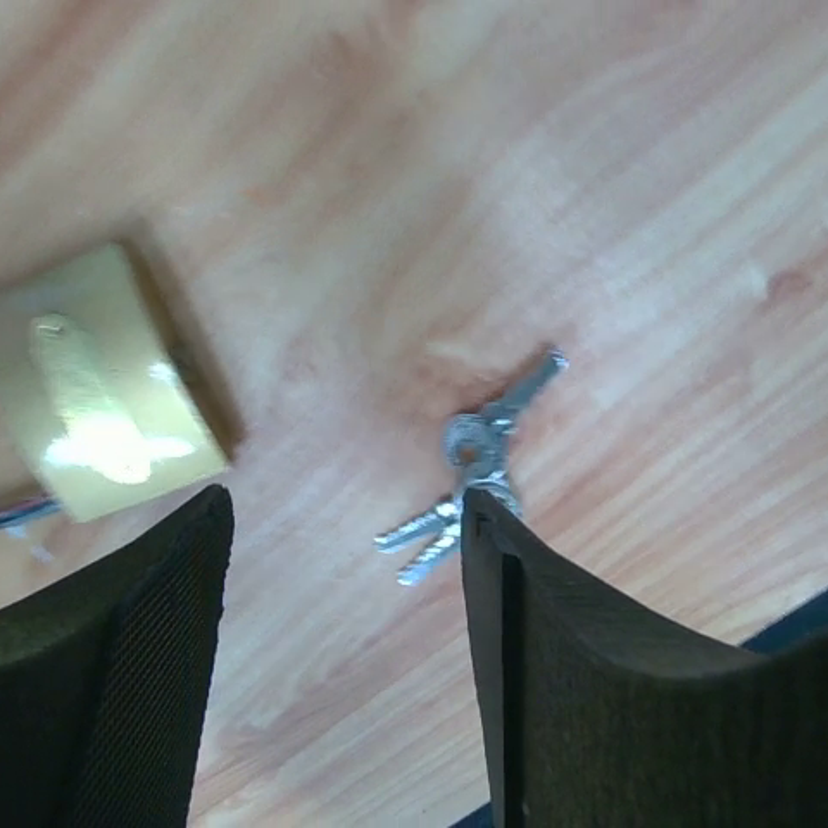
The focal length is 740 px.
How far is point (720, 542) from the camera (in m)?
0.216
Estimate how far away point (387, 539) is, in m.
0.222
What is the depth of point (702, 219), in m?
0.188
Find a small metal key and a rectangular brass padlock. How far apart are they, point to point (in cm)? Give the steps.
Small metal key: at (478, 432), depth ≈ 20.9 cm
Rectangular brass padlock: at (62, 344), depth ≈ 19.4 cm
Difference across the image ≈ 11.3 cm
Depth difference = 20.9 − 19.4 = 1.5 cm
Straight-line distance = √(difference across the image² + depth difference²) = √(11.3² + 1.5²) = 11.4 cm
